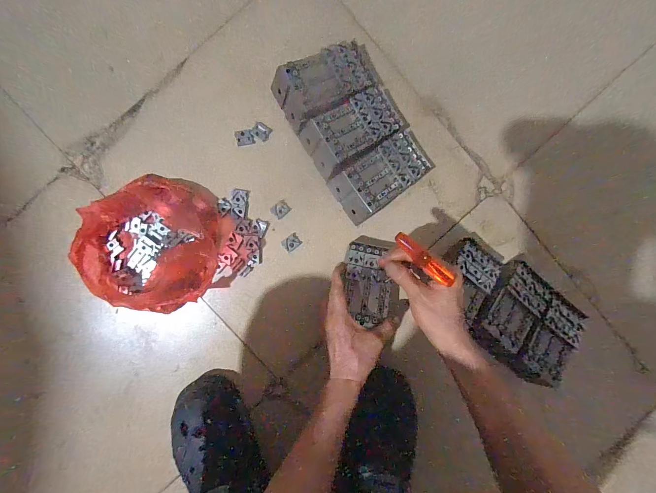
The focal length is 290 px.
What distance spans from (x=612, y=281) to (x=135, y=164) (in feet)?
3.033

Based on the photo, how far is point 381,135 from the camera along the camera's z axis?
45.5 cm

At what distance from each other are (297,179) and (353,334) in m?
0.263

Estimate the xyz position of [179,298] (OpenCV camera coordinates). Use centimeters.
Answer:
(-21.9, 7.6, 43.4)

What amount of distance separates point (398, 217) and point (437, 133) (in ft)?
0.515

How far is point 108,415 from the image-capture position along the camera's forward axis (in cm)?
48.1

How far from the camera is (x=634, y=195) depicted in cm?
56.0

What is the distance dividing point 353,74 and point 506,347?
48.2 cm

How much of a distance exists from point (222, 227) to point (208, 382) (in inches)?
10.00

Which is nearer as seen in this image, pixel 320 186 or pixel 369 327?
pixel 369 327

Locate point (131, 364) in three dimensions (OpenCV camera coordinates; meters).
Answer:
(-0.325, 0.194, 0.485)

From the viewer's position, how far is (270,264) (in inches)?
19.60

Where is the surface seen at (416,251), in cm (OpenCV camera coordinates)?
(10.2, 0.5, 33.7)

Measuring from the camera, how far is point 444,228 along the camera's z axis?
502 mm

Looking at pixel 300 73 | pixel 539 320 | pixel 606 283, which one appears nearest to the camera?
pixel 300 73

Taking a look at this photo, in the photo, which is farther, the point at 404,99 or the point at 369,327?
the point at 404,99

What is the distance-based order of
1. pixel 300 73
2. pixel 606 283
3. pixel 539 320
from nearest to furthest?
pixel 300 73
pixel 539 320
pixel 606 283

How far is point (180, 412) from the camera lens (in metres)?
0.455

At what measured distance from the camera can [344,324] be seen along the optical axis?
406 millimetres

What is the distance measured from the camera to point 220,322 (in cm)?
49.9

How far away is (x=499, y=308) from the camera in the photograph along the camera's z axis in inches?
18.31

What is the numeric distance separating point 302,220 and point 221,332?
234 mm

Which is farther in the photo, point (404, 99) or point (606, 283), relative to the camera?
point (606, 283)
